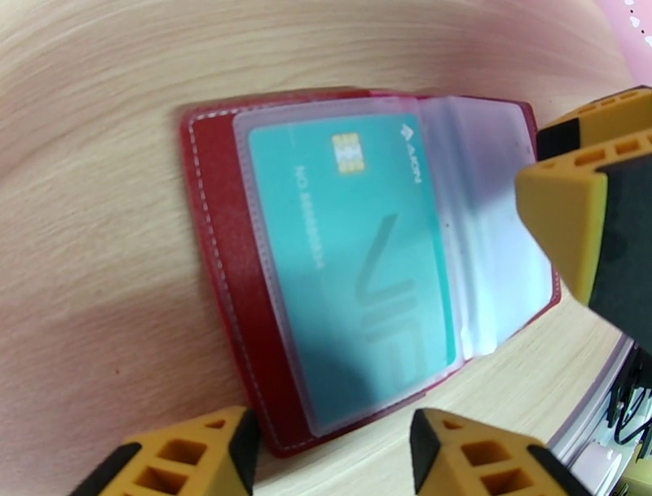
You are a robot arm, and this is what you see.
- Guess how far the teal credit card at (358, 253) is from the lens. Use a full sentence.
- The camera is separated from the teal credit card at (358, 253) by 3.8 inches.
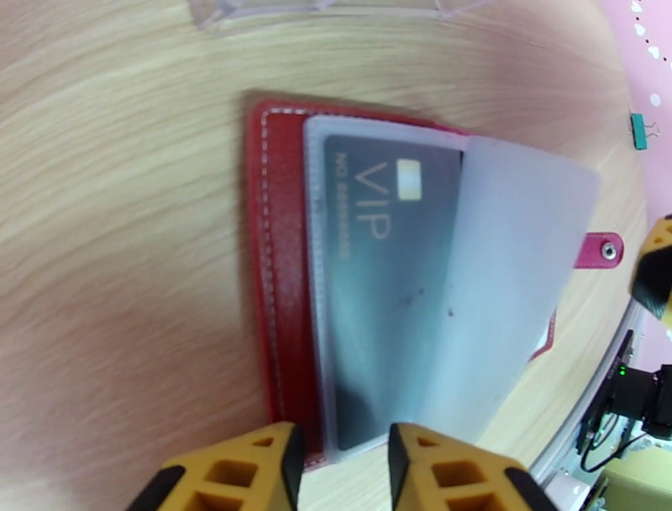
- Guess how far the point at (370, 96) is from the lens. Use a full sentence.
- The camera is separated from the point at (370, 96) by 3.8 inches.
